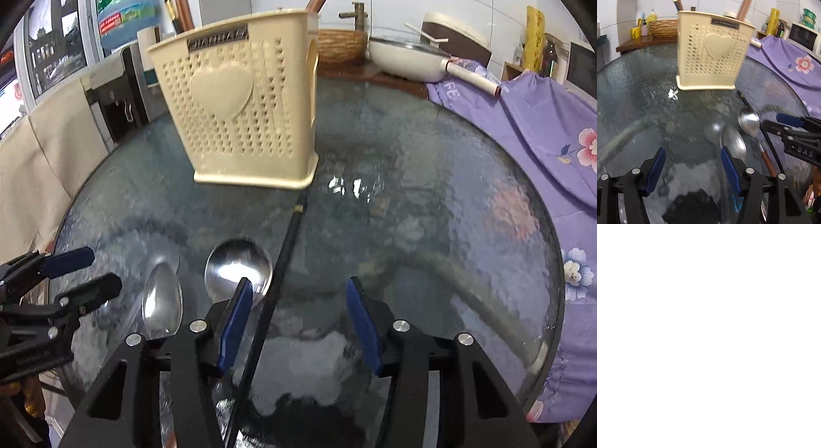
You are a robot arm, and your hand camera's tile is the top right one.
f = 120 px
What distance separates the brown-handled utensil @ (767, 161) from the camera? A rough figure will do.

I'd estimate 0.14 metres.

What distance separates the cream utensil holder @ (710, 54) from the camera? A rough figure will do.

I'd estimate 0.19 metres.

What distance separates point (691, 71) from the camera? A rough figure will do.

I'd estimate 0.21 metres.

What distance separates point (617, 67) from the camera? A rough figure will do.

I'd estimate 0.28 metres.

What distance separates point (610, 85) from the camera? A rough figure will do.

I'd estimate 0.21 metres.

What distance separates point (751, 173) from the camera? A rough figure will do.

I'd estimate 0.07 metres.

